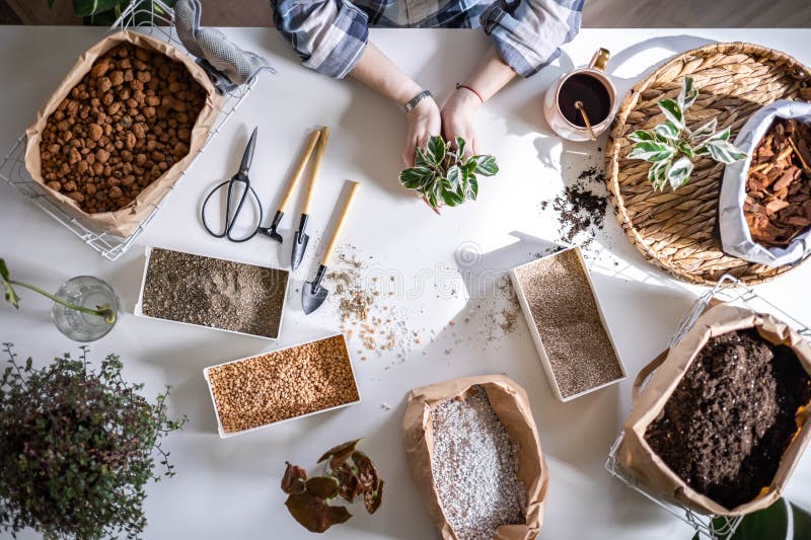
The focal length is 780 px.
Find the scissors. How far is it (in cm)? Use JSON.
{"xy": [242, 199], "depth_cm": 118.0}
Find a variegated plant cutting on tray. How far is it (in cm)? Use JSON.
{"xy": [680, 142], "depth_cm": 111.9}
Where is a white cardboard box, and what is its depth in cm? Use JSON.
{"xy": [290, 418], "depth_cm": 112.1}
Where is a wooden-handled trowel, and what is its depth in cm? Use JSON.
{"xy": [315, 286], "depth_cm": 117.4}
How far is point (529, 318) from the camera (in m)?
1.18
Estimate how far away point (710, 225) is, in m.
1.19
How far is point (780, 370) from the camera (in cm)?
110.2
